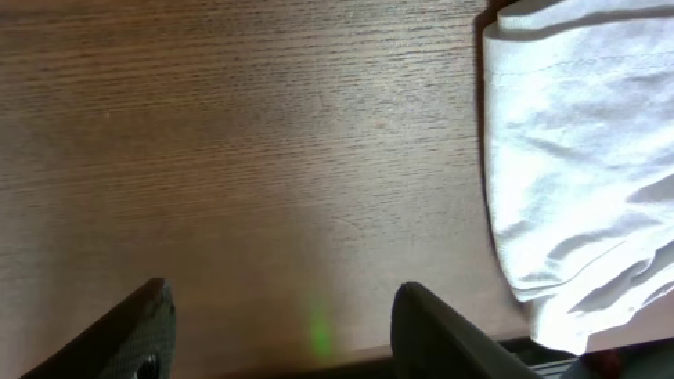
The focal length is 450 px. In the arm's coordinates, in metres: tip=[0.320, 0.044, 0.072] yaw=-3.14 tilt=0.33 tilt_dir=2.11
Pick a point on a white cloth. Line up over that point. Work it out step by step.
White cloth: pixel (608, 49)
Where the gripper would land: (242, 85)
Error right in the picture ≈ 0.125 m
Error up in the picture ≈ 0.012 m
Picture right, in the arm's axes = (cos(yaw), sin(yaw)) = (cos(-3.14), sin(-3.14)) = (-1.000, -0.002)
Picture up, in the arm's axes = (-sin(yaw), cos(yaw)) = (0.002, -1.000)
Move = error right × picture right + error up × picture up = 0.125 × (-1.000, -0.002) + 0.012 × (0.002, -1.000) = (-0.125, -0.012) m
Goal = tip + move = (0.320, 0.044) + (-0.125, -0.012) = (0.195, 0.032) m
Distance to move = √((-0.125)² + (-0.012)²) = 0.126 m
Lined up already (within 0.02 m)? 0.126 ≥ 0.02, so no
